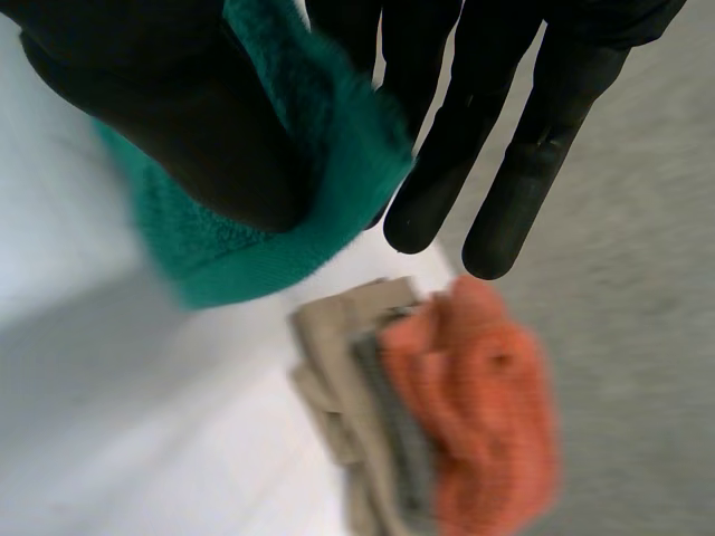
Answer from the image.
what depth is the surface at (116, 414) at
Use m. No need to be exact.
About 0.27m.

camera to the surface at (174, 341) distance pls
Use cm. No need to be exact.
It's roughly 32cm from the lens.

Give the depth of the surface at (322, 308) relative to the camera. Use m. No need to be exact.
It's about 0.39m away.

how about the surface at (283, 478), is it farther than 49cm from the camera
No.

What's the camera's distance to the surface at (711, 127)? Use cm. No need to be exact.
55cm or so.

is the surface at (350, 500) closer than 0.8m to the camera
Yes.

